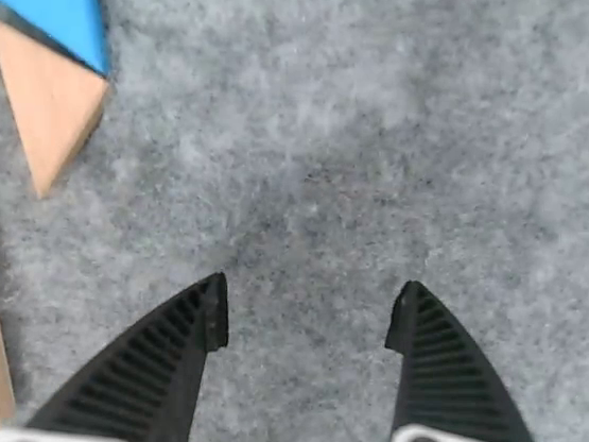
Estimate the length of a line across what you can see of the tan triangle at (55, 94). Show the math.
Actual size ≈ 2.5 cm
Edge pixels: (11, 107), (106, 80)
Size in the image = √((106 - 11)² + (107 - 80)²) = 99 px
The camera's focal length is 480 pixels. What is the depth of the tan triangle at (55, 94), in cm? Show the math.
Distance = focal length × actual size / size in the image = 480 × 2.5 / 99 = 12.1 cm
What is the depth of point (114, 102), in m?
0.13
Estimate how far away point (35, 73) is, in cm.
12.2
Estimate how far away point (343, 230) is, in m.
0.14
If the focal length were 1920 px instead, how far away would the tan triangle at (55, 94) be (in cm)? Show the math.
Distance = focal length × actual size / size in the image = 1920 × 2.5 / 99 = 48.5 cm
